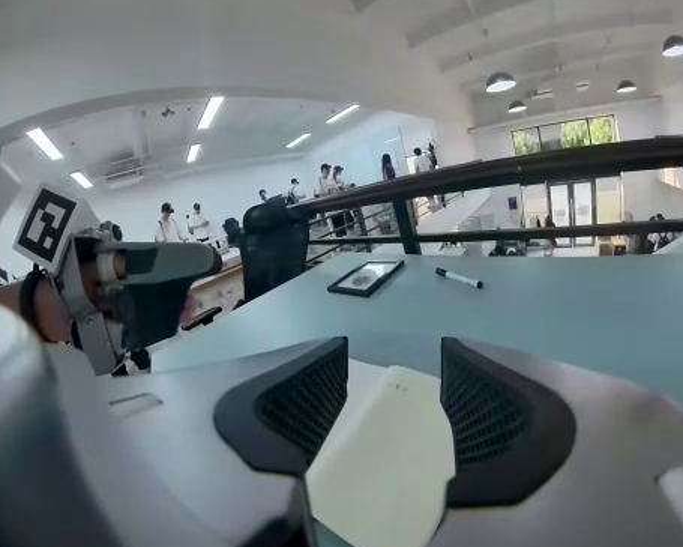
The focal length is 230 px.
[request] Estimate the distance between the camera and point (539, 80). A rough figure will do. Don't use digits.
[reply] Two hundred sixty-three centimetres.
[request] Estimate the distance between the camera and point (556, 314). A rough figure will do. Don't use digits.
[reply] Twenty-eight centimetres.
[request] Estimate the distance between the camera and point (297, 238). A rough figure will do. Don't use digits.
[reply] One hundred twenty-five centimetres.
[request] Estimate the distance between the camera and point (524, 194). A rough figure will do. Don't use digits.
[reply] Four hundred seventy-five centimetres.
[request] Estimate the distance between the camera and point (347, 30). A rough figure will do. Don't use digits.
[reply] Two hundred six centimetres.
